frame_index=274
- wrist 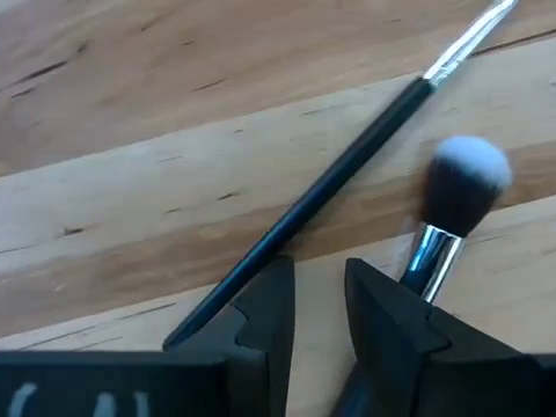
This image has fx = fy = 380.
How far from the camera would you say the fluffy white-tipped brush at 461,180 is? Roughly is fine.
about 102 mm
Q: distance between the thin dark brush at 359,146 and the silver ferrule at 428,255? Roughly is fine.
about 38 mm
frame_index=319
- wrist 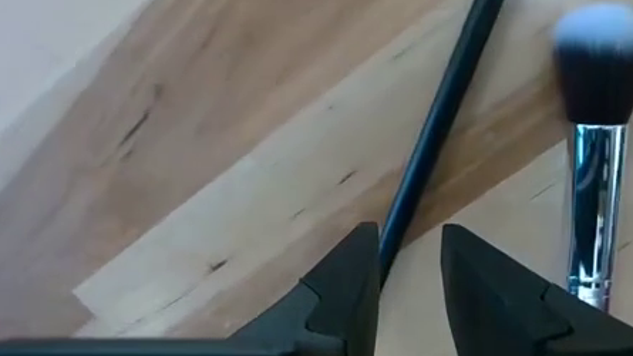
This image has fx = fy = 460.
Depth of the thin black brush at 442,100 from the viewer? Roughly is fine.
about 106 mm
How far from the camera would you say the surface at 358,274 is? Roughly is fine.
about 77 mm
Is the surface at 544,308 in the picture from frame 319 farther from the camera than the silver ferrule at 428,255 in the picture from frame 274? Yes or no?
no
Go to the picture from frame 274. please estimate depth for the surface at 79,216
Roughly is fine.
about 105 mm
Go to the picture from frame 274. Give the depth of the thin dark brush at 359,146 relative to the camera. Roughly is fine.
about 100 mm
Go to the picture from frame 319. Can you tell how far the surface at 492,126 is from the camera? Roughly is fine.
about 107 mm
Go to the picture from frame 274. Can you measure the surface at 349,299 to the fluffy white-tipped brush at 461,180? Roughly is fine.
about 45 mm
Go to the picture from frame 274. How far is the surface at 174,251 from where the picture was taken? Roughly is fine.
about 108 mm
